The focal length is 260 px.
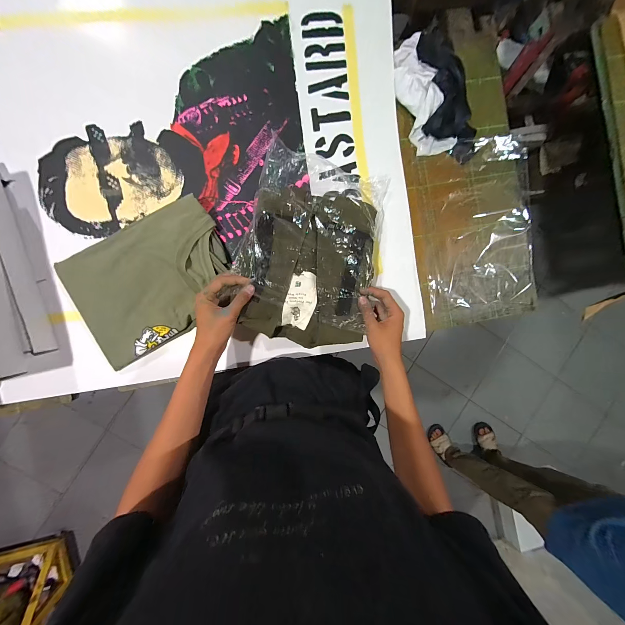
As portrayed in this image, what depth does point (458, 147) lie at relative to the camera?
543 mm

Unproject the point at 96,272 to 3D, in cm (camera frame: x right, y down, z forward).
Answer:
(-39.3, -7.3, 47.7)

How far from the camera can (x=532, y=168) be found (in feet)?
4.11

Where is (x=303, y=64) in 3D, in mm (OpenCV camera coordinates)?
(-16, -470, 498)

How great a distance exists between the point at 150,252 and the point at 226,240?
136 mm

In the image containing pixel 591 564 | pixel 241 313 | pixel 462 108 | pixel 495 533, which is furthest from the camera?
pixel 495 533

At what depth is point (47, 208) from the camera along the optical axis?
49.2cm

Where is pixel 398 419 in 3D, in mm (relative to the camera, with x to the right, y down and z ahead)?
(138, 171, 421)

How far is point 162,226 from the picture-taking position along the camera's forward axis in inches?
18.86

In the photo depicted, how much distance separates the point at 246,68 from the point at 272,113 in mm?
85

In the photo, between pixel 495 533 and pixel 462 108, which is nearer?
pixel 462 108

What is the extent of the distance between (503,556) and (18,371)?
2088 mm

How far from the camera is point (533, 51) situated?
67.5cm

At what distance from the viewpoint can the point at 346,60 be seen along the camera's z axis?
1.664 feet

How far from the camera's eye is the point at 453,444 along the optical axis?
1.45m

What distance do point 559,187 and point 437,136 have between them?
1416 millimetres

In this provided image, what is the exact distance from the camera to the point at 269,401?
1.327ft

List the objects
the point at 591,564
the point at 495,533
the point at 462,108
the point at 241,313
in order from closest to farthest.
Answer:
the point at 241,313 < the point at 462,108 < the point at 591,564 < the point at 495,533

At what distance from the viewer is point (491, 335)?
151.2 cm

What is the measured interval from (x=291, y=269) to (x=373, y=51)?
465 millimetres

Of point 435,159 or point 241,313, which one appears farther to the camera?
point 435,159

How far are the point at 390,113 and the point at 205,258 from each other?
1.559ft

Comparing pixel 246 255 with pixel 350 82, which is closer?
pixel 246 255
